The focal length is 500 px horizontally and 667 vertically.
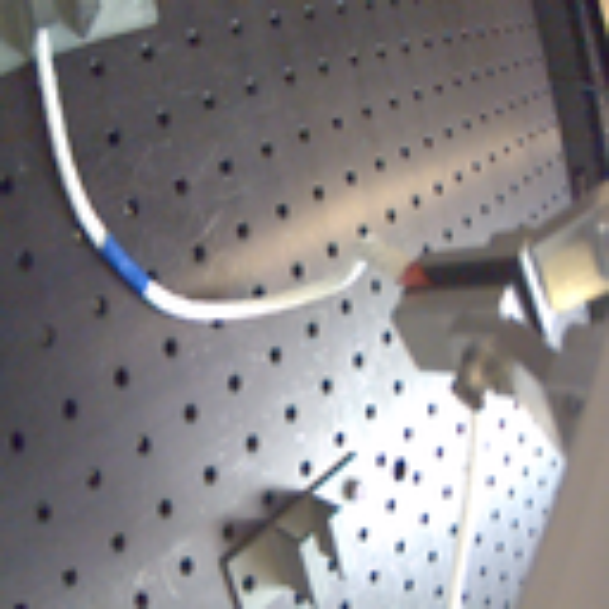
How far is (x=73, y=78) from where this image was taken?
0.624 ft

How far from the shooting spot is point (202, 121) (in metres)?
0.227

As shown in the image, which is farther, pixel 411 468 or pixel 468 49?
pixel 468 49

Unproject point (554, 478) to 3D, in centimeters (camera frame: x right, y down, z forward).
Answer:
(23.4, 12.2, 42.9)

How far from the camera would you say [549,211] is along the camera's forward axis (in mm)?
427

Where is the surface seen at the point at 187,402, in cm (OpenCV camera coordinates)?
(-5.5, 3.2, 22.1)

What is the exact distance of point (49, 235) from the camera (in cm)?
18.5

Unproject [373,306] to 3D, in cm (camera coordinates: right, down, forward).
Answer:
(3.7, -0.1, 28.9)

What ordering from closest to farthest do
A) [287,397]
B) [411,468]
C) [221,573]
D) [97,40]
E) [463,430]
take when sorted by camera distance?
[97,40]
[221,573]
[287,397]
[411,468]
[463,430]

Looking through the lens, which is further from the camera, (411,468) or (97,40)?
(411,468)

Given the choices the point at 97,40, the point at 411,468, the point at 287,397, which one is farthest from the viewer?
the point at 411,468

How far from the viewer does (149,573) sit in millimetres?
207

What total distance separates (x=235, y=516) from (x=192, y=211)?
0.111 metres

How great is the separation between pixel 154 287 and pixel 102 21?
9.3 centimetres

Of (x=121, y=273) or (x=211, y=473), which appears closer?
(x=121, y=273)

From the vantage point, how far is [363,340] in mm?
284

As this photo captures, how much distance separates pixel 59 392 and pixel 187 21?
142 mm

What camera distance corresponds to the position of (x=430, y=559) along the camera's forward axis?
32.7 cm

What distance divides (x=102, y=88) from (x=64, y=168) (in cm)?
3.4

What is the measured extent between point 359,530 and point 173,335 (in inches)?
5.58

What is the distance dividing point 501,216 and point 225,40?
0.244 metres

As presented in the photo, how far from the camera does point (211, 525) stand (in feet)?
0.743

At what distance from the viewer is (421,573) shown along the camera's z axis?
31.5 centimetres
